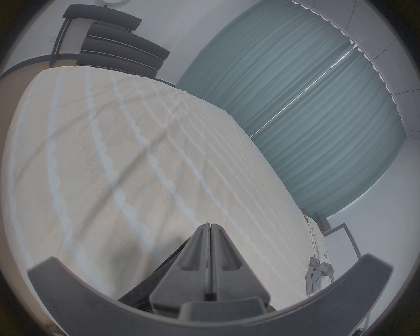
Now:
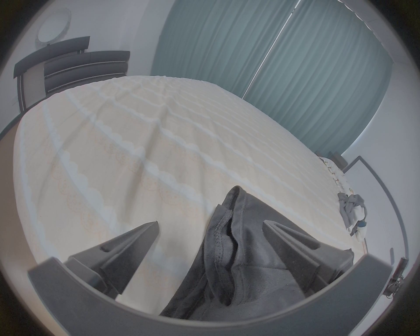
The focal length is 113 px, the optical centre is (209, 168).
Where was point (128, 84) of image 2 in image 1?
[146, 88]
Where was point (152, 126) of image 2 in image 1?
[140, 148]
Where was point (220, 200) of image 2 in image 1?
[171, 251]
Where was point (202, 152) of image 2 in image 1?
[177, 194]
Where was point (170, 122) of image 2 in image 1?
[161, 149]
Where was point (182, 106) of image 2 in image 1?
[184, 133]
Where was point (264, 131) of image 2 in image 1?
[256, 180]
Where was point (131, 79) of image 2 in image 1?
[151, 84]
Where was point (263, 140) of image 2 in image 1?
[251, 190]
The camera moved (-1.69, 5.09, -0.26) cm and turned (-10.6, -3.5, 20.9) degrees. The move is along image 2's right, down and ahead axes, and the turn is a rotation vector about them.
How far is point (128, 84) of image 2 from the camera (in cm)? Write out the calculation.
In image 1: (146, 88)
Lens distortion: too large to triangulate
Estimated depth: about 27.1 cm
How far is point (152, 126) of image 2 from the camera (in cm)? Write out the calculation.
In image 1: (140, 148)
Lens distortion: too large to triangulate
Estimated depth: about 18.2 cm
